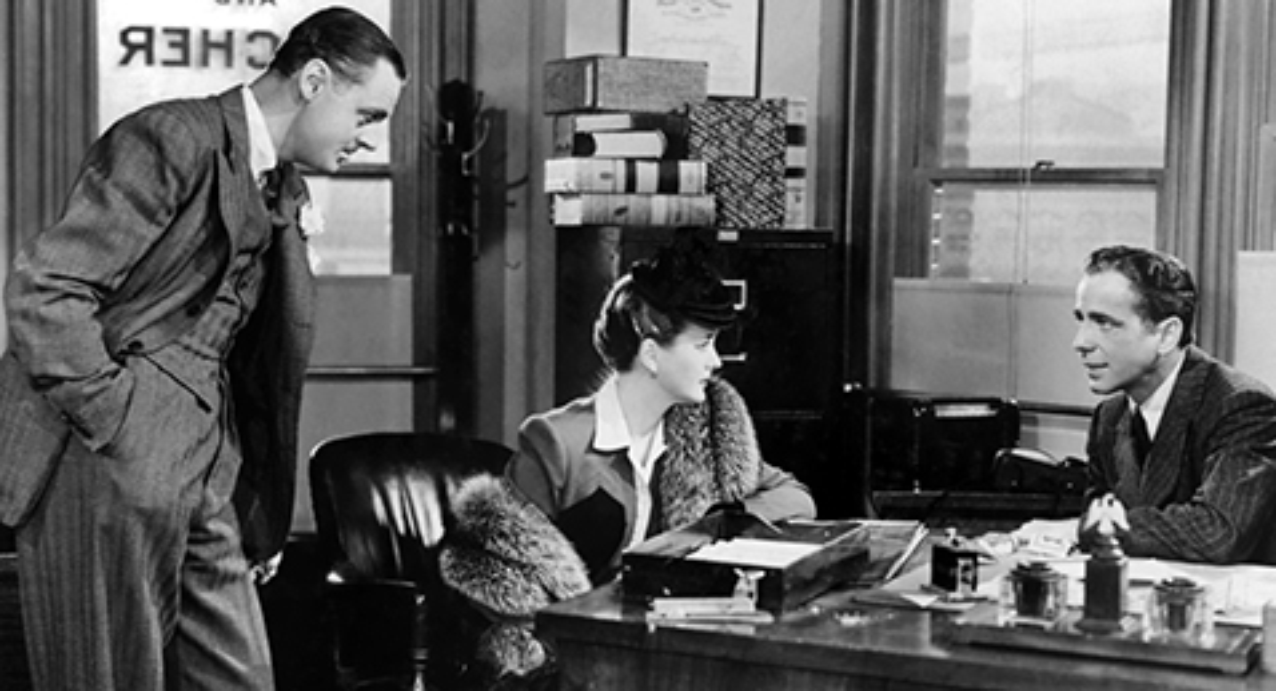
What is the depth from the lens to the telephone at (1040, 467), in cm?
493.8
